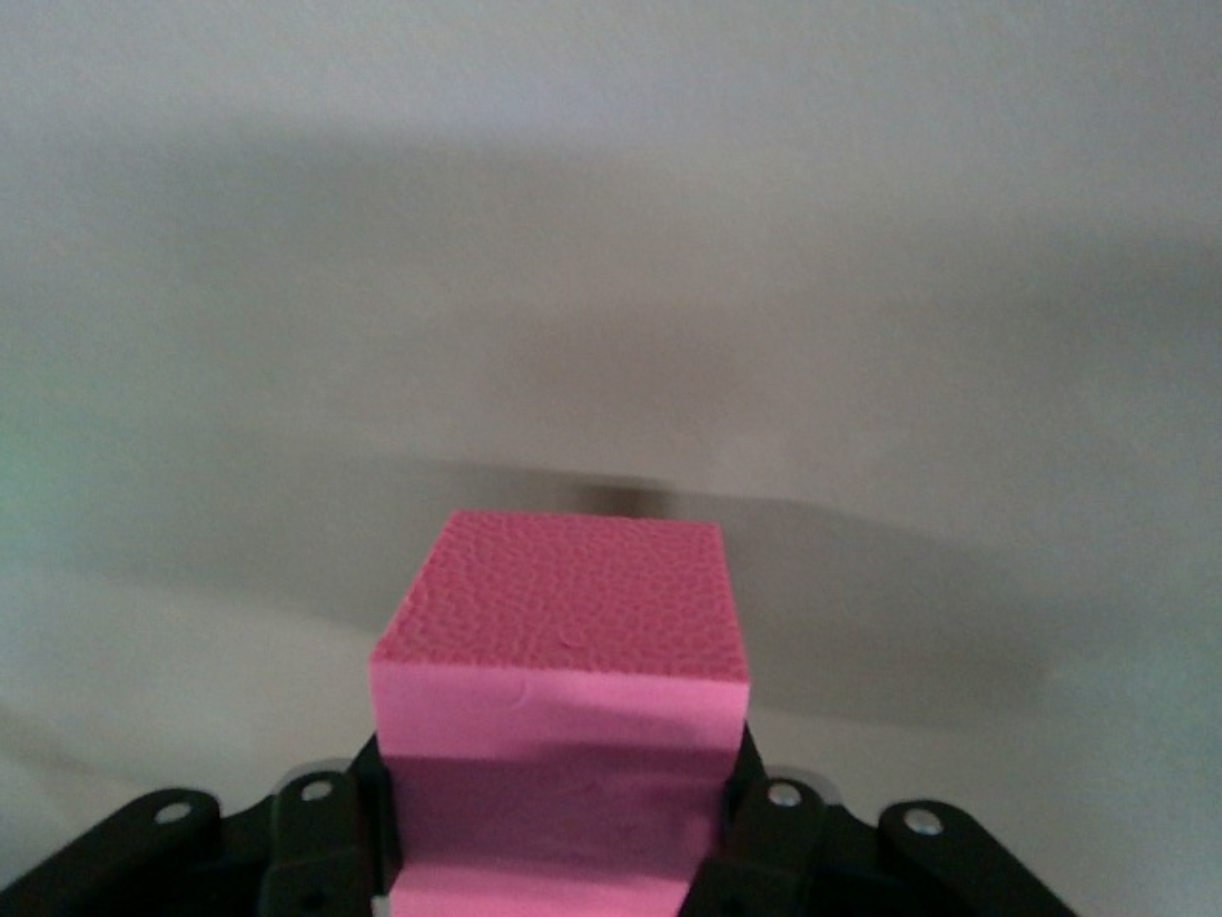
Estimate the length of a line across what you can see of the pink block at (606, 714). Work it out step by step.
Physical span ≈ 5.8 cm
Endpoints: (375, 714), (743, 714)
Apparent span = 743 - 375 = 368 px
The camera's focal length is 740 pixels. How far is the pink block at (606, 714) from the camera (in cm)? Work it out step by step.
Distance = focal length × physical span / apparent span = 740 × 5.8 / 368 = 11.7 cm
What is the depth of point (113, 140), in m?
0.17
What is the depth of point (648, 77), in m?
0.15
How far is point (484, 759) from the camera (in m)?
0.12
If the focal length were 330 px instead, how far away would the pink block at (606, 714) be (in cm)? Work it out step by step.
Distance = focal length × physical span / apparent span = 330 × 5.8 / 368 = 5.2 cm
